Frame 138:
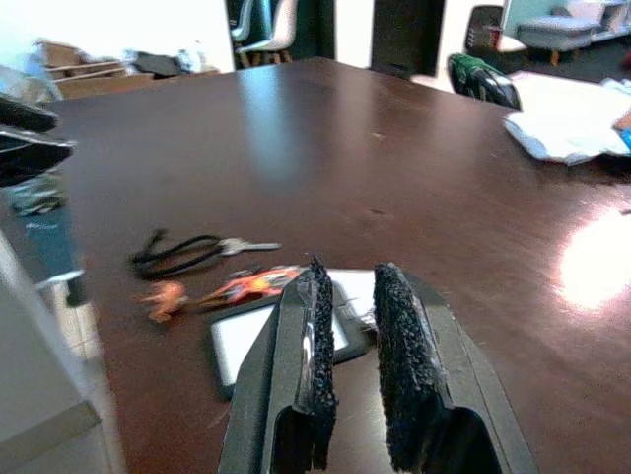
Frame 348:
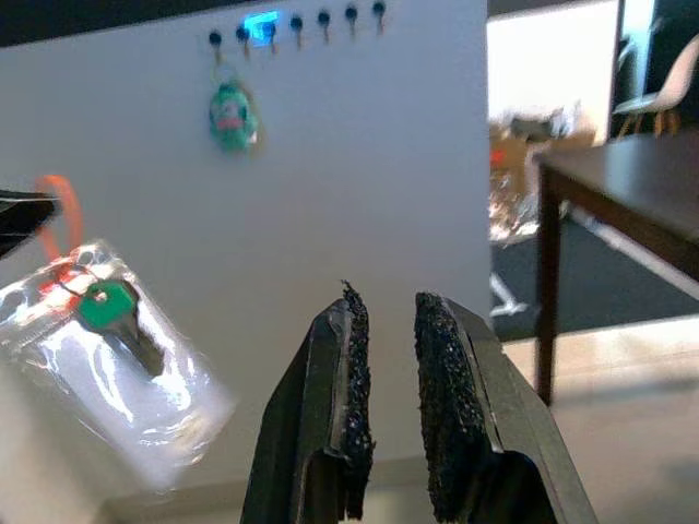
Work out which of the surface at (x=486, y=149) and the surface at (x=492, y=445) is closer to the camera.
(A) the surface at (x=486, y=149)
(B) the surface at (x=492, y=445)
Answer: B
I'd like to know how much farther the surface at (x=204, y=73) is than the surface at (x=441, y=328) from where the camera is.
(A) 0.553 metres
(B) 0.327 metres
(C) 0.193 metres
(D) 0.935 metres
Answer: A
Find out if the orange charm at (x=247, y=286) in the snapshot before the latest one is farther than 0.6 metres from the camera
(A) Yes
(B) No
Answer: B
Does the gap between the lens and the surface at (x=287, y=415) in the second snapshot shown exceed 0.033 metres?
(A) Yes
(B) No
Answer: A
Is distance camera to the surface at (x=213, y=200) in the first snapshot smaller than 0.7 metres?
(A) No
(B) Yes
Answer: B
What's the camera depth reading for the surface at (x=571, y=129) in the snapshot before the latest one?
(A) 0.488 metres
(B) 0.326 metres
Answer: A
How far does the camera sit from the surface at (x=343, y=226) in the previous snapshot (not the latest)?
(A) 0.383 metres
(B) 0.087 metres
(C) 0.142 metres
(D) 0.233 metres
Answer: A
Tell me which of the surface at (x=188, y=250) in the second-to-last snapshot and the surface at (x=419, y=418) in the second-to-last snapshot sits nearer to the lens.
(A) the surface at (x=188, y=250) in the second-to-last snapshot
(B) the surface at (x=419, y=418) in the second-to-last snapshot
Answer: B
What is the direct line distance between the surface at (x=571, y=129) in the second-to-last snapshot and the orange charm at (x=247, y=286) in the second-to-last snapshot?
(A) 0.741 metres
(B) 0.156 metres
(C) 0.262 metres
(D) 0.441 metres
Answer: D
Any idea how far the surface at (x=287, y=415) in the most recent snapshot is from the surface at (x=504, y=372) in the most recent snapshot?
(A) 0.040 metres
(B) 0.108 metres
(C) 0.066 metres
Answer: A
